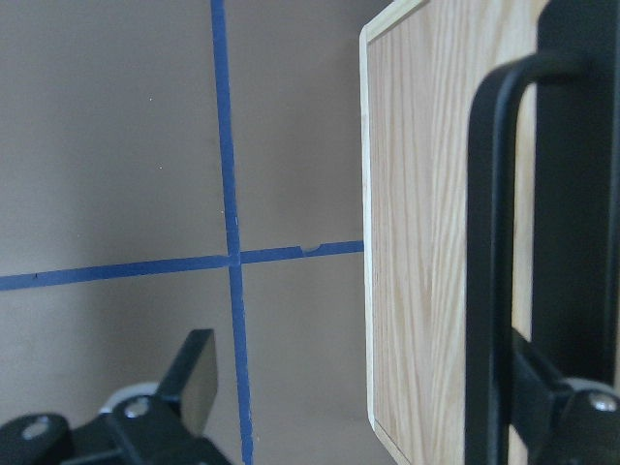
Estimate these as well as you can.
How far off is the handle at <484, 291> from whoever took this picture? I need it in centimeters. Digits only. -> 12.7
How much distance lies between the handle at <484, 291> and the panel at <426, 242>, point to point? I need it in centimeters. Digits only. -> 15.7
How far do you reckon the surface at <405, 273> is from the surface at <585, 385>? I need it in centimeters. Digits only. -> 20.6
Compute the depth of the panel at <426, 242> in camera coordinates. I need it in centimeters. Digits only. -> 28.3
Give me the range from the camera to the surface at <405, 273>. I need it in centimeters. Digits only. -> 31.5
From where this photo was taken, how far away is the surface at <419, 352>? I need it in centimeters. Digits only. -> 30.3
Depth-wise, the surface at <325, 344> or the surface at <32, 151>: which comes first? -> surface at <32, 151>
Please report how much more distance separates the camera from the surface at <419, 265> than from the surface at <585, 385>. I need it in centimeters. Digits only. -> 18.5
